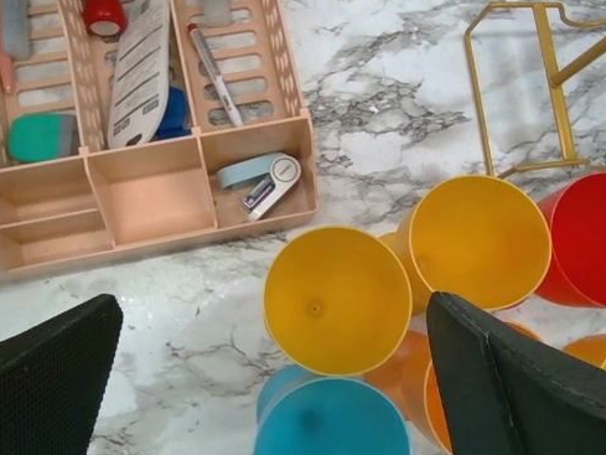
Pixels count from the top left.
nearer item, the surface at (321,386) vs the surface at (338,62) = the surface at (321,386)
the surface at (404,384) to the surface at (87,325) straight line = 24 cm
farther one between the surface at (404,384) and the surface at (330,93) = the surface at (330,93)
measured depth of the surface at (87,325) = 12 cm
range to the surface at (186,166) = 43 cm
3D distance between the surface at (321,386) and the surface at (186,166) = 22 cm
